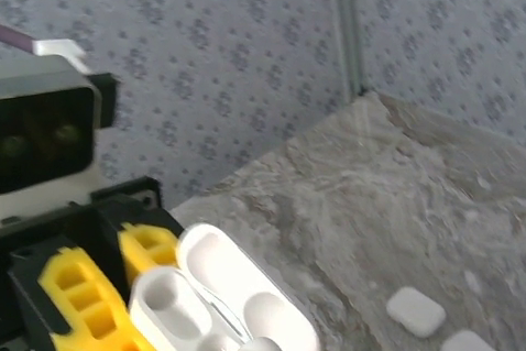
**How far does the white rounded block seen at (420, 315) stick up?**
0.7 inches

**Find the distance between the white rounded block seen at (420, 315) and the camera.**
18.3 inches

